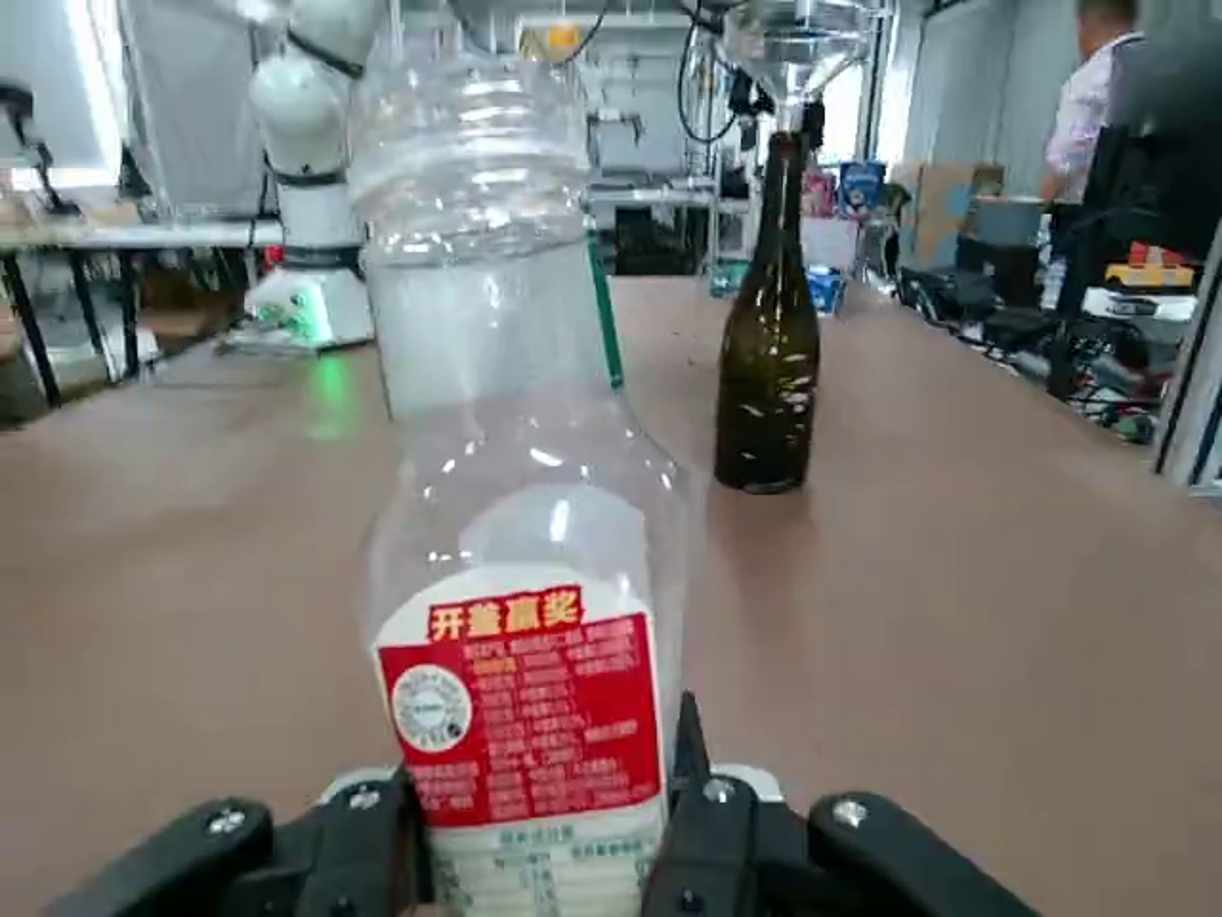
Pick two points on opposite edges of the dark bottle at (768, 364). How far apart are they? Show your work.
Actual size ≈ 29.2 cm
Endpoints: (756, 491), (792, 132)
Size in pixels = √((792 - 756)² + (491 - 132)²) = 361 px
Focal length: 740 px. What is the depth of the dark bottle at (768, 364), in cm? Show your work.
Depth = focal length × actual size / size in pixels = 740 × 29.2 / 361 = 59.9 cm
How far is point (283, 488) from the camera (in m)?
0.664
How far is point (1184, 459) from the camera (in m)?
0.648
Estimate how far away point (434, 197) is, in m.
0.112
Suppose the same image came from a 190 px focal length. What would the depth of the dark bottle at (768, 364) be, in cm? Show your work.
Depth = focal length × actual size / size in pixels = 190 × 29.2 / 361 = 15.4 cm
